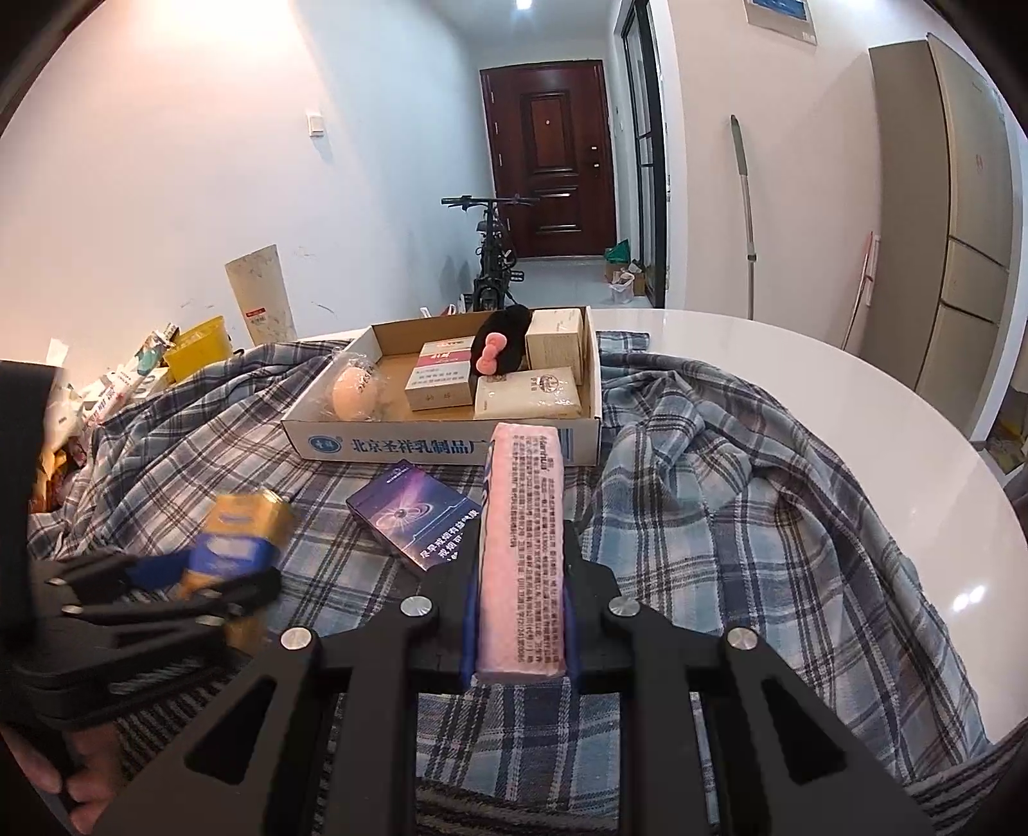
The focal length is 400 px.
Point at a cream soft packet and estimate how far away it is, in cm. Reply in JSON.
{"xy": [532, 393], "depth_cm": 28.6}
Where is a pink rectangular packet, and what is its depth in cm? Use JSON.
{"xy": [524, 547], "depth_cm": 9.5}
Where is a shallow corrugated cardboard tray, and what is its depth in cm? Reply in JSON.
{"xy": [450, 444], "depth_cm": 25.8}
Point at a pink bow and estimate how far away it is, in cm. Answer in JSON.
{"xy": [498, 348], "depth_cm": 30.5}
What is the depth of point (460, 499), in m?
0.22
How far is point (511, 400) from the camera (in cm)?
28.2
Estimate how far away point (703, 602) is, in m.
0.16
